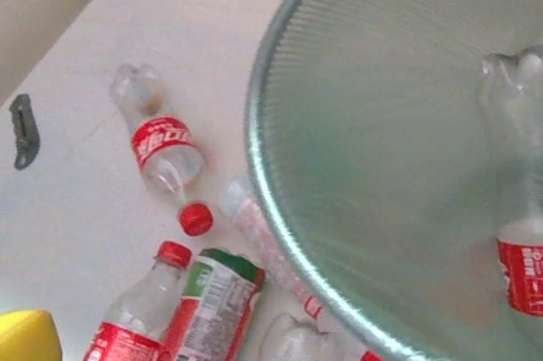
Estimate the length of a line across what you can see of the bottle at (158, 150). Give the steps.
Physical size ≈ 5.9 cm
Edge pixels: (137, 162), (190, 135)
Size in pixels = √((190 − 137)² + (162 − 135)²) = 59 px
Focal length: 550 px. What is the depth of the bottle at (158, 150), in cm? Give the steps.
Distance from the camera = focal length × physical size ÷ size in pixels = 550 × 5.9 ÷ 59 = 55.0 cm
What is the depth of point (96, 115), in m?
0.684
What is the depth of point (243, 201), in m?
0.471
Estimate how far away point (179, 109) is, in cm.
64.4
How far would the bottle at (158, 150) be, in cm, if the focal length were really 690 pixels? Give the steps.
Distance from the camera = focal length × physical size ÷ size in pixels = 690 × 5.9 ÷ 59 = 69.0 cm
